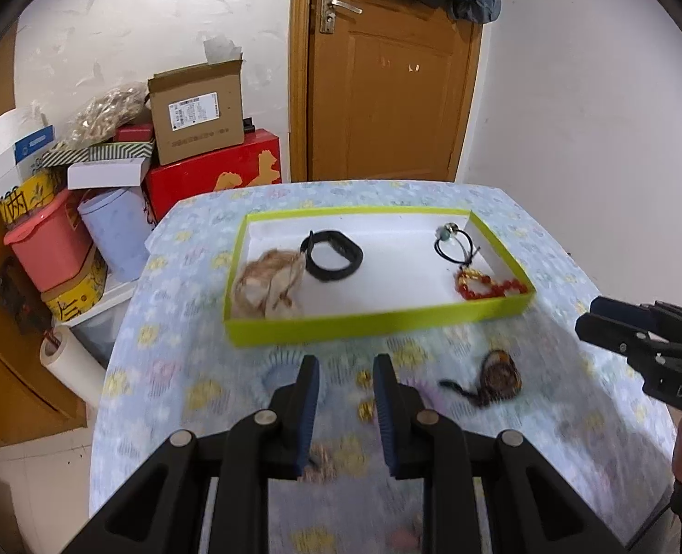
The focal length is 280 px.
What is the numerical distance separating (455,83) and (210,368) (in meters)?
1.42

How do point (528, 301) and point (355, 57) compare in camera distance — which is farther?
point (355, 57)

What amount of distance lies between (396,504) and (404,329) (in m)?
0.14

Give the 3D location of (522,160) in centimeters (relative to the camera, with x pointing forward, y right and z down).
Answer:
(106.9, 86.4, -56.8)

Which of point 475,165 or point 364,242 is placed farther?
point 475,165

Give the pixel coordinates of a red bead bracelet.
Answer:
(486,287)

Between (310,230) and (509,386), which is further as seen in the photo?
(310,230)

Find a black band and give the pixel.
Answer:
(332,261)

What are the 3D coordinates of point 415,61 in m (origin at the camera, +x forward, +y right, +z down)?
(0.859, 0.290, -0.865)

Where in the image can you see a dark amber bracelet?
(500,376)

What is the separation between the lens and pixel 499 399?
0.17m

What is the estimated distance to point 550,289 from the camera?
27.8 cm

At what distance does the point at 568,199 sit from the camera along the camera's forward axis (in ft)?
2.99

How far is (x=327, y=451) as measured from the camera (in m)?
0.15

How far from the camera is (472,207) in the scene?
409 mm

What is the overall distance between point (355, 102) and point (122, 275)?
94.5cm

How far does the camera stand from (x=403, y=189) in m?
0.43

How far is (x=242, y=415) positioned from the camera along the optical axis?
16.9 centimetres

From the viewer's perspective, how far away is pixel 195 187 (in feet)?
2.23

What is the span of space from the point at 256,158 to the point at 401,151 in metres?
0.68
